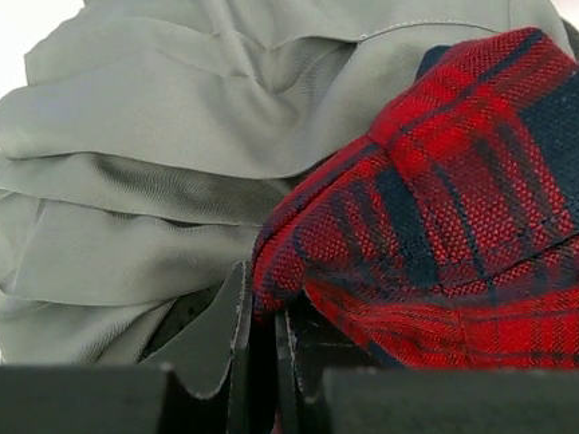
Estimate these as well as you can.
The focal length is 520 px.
Prompt: Looking at this photo, would you say the plaid cloth @ (488, 219) is nearer to the camera than point (110, 81)?
Response: Yes.

Prompt: Quick check: how far is the plaid cloth @ (488, 219) from point (243, 327) in m?
Response: About 0.051m.

Prompt: between point (150, 223) and point (441, 251) which is further from camera
Response: Point (150, 223).

Prompt: What's nearer the camera in this picture, point (404, 292) or point (8, 149)?
Response: Point (404, 292).

Prompt: How much distance separates the camera from point (240, 22) in m?
Response: About 0.283m.

Prompt: Based on this photo, what's the distance between point (240, 22) and point (150, 223) in m?
Response: About 0.120m.

